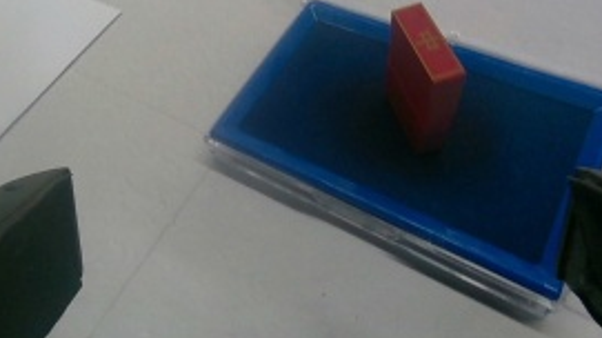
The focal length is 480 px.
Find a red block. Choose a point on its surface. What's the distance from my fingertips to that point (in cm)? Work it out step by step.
Where the fingertips would meet: pixel (310, 183), depth ≈ 11.2 cm
Red block: pixel (425, 70), depth ≈ 14.6 cm
Ahead = object depth - fingertip depth = 14.6 - 11.2 = 3.4 cm
Right of the fingertips ≈ 3.7 cm
Down from the fingertips ≈ -3.2 cm
Straight-line distance = √(ahead² + right² + down²) = √(3.4² + 3.7² + (-3.2)²) = 6.0 cm
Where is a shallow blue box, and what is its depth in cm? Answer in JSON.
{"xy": [460, 205], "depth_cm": 16.4}
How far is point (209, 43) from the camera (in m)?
0.243
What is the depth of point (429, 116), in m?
0.157
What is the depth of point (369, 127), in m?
0.185
